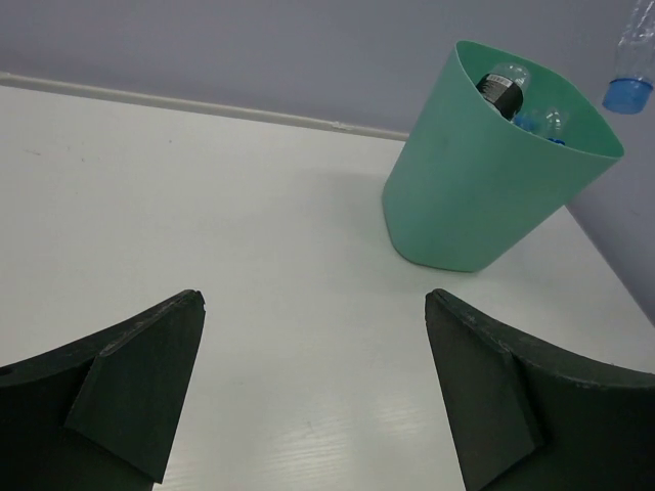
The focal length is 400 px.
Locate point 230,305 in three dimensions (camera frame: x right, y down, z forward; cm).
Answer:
(-11.6, 6.3, 46.8)

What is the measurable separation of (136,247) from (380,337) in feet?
1.040

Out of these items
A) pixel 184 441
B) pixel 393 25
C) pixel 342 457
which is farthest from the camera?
pixel 393 25

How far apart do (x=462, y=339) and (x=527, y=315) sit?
0.582 m

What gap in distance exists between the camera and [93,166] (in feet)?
1.713

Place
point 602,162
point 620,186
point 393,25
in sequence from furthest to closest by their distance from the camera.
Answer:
point 620,186 > point 393,25 > point 602,162

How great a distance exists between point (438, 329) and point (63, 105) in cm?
64.5

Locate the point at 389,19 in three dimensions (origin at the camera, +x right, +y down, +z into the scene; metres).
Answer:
(0.096, -0.377, 0.646)

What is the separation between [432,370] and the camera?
1.654 feet

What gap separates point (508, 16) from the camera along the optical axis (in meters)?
0.682

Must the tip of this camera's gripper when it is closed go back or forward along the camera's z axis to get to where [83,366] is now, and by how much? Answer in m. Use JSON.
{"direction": "back", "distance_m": 0.070}

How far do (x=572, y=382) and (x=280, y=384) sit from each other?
402 millimetres

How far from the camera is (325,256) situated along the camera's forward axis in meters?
0.560

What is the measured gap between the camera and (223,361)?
16.76 inches

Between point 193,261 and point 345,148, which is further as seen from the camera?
point 345,148

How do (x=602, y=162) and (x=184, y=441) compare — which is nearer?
(x=184, y=441)

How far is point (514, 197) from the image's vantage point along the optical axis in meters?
0.476

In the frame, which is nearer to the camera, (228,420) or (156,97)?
(228,420)

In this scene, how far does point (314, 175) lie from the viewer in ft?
2.148

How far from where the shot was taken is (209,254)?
50.0cm

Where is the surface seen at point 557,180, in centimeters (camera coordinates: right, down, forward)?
(26.0, -8.1, 45.5)

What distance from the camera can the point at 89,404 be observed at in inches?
3.17

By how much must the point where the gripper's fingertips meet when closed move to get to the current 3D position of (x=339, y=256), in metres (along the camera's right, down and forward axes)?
(0.018, -0.009, 0.418)

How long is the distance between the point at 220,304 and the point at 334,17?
0.478 metres

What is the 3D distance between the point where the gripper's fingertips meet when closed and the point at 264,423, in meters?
0.304

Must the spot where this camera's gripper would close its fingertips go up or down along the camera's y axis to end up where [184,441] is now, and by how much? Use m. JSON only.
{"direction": "down", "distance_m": 0.161}

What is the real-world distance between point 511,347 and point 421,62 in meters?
0.741
